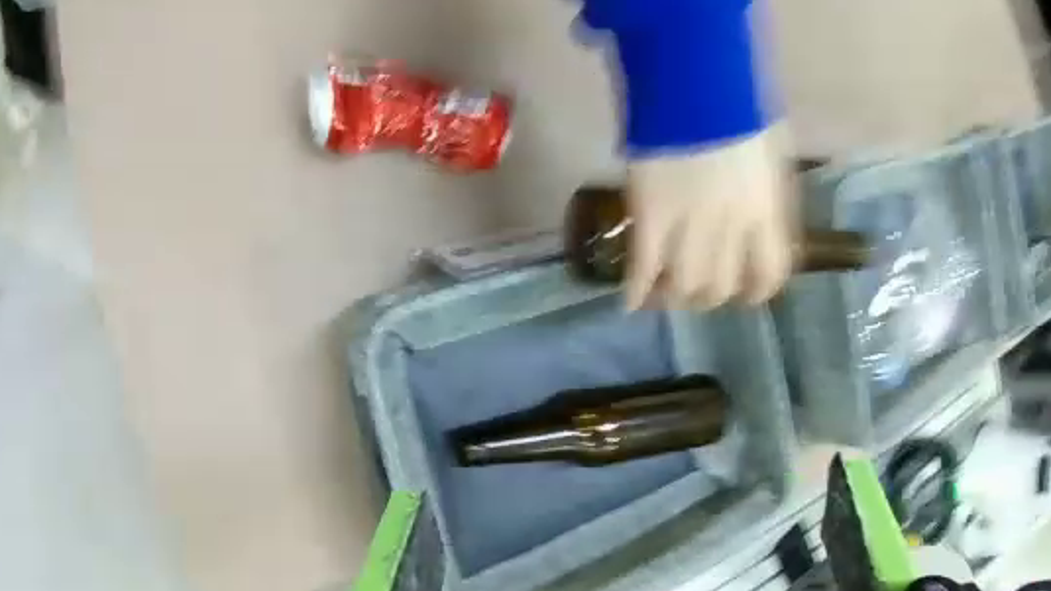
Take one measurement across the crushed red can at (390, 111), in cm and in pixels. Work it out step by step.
Real span: about 12.3 cm
Edge pixels: (308, 101), (509, 127)
Apparent span = sqrt((509 - 308)^2 + (127 - 101)^2) = 203 px
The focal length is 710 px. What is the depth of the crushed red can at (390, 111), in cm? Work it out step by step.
Depth = focal length * real span / apparent span = 710 * 12.3 / 203 = 43.0 cm
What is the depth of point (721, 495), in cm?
52.0
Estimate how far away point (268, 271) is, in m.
0.422
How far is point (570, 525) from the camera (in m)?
0.489
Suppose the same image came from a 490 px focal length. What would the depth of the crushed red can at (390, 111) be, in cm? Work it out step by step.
Depth = focal length * real span / apparent span = 490 * 12.3 / 203 = 29.7 cm
